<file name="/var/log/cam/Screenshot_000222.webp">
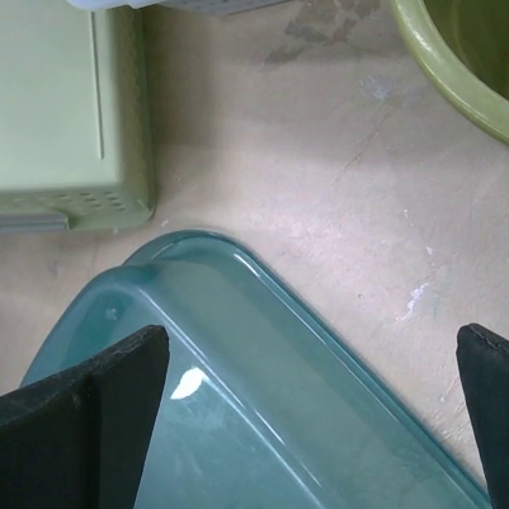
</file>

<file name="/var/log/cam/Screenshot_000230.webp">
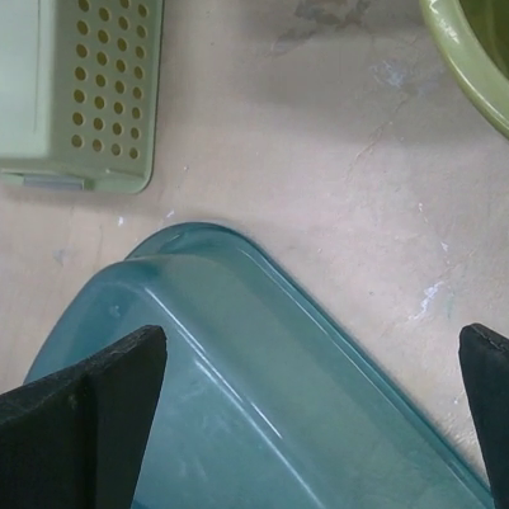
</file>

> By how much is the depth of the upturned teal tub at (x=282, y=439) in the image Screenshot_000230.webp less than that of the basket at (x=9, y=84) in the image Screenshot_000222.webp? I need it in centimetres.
8.6 centimetres
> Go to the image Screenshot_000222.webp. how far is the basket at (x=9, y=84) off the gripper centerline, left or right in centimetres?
left: 21.0 centimetres
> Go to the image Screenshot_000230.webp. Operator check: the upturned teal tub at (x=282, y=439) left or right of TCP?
left
